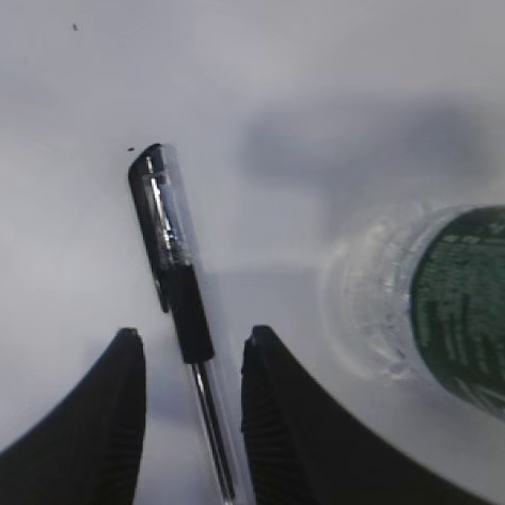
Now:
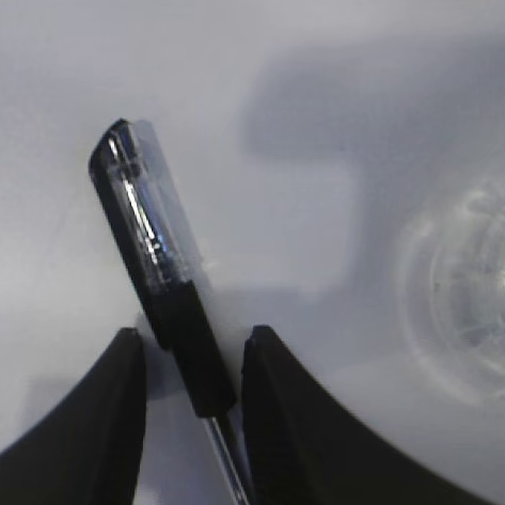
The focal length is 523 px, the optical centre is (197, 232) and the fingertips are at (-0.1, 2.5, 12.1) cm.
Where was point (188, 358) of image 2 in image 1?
[183, 320]
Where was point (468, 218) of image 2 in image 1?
[369, 244]
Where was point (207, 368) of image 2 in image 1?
[196, 329]
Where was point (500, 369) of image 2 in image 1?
[386, 355]
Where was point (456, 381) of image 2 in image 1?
[356, 361]
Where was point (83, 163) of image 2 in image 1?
[116, 173]
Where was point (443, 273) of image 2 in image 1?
[351, 282]
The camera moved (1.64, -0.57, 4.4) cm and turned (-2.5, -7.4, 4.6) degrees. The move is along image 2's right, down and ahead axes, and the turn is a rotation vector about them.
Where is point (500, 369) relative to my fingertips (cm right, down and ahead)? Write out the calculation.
Match in image 1: (386, 355)
Lens distortion: small
With the camera's turn undone = (386, 355) rotated by (2.5, 7.4, -4.6) degrees = (473, 319)
Shift in y = 319 - 369 = -50 px
Pixels from centre = 319 - 232 = 87 px
Depth = (focal length * move down - pixels from centre * move ahead) / shift = (523 * (-0.57) - 87 * 4.4) / (-50) = (-298.11 - 382.8) / (-50) = -680.91 / (-50) = 13.6 cm
Right of the camera = (x - centre x) * depth / focal length = (500 - 197) * 13.6 / 523 = 7.9 cm
Down from the camera = (y - centre y) * depth / focal length = (369 - 232) * 13.6 / 523 = 3.6 cm
From the fingertips = (right, down, depth) - fingertips = (7.9, 3.6, 13.6) - (-0.1, 2.5, 12.1) = (8.0, 1.1, 1.5) cm
Between the fingers? no
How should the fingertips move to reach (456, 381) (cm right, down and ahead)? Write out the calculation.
Match in image 1: (356, 361)
Lens distortion: small
With the camera's turn undone = (356, 361) rotated by (2.5, 7.4, -4.6) degrees = (441, 326)
Shift in y = 326 - 381 = -55 px
Pixels from centre = 326 - 232 = 94 px
Depth = (focal length * move down - pixels from centre * move ahead) / shift = (523 * (-0.57) - 94 * 4.4) / (-55) = (-298.11 - 413.6) / (-55) = -711.71 / (-55) = 12.9 cm
Right of the camera = (x - centre x) * depth / focal length = (456 - 197) * 12.9 / 523 = 6.4 cm
Down from the camera = (y - centre y) * depth / focal length = (381 - 232) * 12.9 / 523 = 3.7 cm
From the fingertips = (right, down, depth) - fingertips = (6.4, 3.7, 12.9) - (-0.1, 2.5, 12.1) = (6.5, 1.2, 0.8) cm
Between the fingers? no
